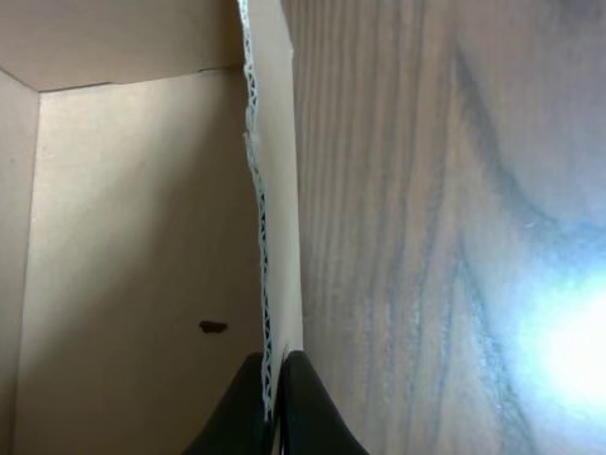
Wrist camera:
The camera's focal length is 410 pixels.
(1) what is distance of the point at column 15, row 231 to the camera
Use millimeters.
Solution: ~181 millimetres.
(2) Next, the distance between the point at column 173, row 340 and the point at column 168, row 426. Use millimeters.
Solution: ~39 millimetres.
(3) Is the point at column 432, row 67 more distant from the camera than 400 millimetres?
Solution: No.
(4) Can you tell how far the point at column 529, row 145 is from the camera? Use millimeters.
Solution: ~164 millimetres.
(5) Let me know the depth of the point at column 168, row 426. Use millimeters.
Solution: ~178 millimetres.
(6) Report the depth value at the point at column 173, row 340. Use millimeters.
Solution: ~179 millimetres.
(7) I want to know how far the point at column 150, row 354 is from the point at column 432, row 67. Use millimeters.
Solution: ~175 millimetres.
(8) From this vantage point, how far off is the point at column 150, row 354? Use millimeters.
Solution: ~181 millimetres.
